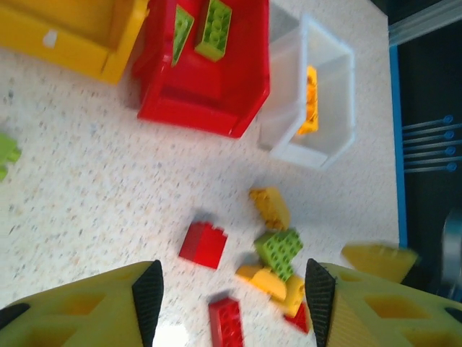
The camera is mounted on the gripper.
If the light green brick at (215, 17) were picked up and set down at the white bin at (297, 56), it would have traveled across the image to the right.
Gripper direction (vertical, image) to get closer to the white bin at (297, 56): up.
